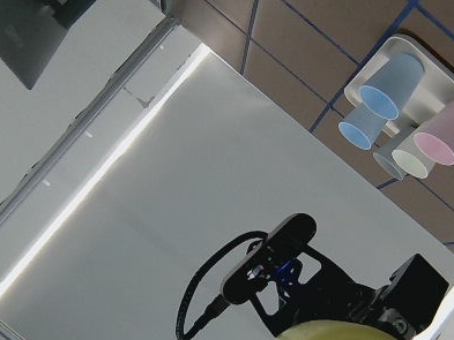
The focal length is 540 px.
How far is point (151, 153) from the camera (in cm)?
255.0
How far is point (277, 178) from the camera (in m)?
2.56
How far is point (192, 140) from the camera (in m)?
2.56
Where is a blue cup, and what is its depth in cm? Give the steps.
Location: (388, 89)
Edge pixels: (378, 69), (408, 98)
Apparent size = √((408 - 378)² + (98 - 69)²) = 42 px
Real size ≈ 6.5 cm
Distance from the camera = focal length × real size / apparent size = 540 × 6.5 / 42 = 83.6 cm
